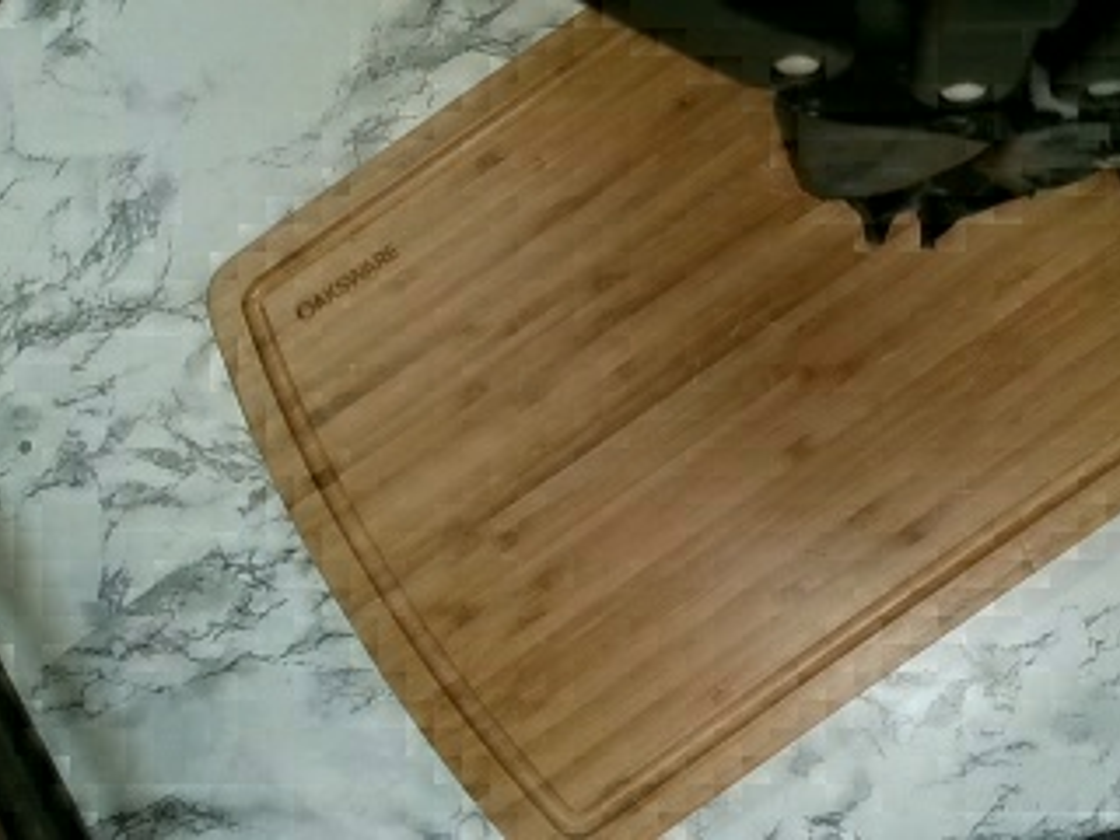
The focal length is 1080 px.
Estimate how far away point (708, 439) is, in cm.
42.6
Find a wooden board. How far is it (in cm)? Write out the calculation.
Position in the image: (729, 456)
Endpoints: (501, 70), (909, 651)
Size in the image = √((909 − 501)² + (651 − 70)²) = 710 px
Physical size ≈ 29.2 cm
Distance from the camera = focal length × physical size / size in the image = 1080 × 29.2 / 710 = 44.4 cm
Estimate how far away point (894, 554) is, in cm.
41.1
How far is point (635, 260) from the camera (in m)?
0.44
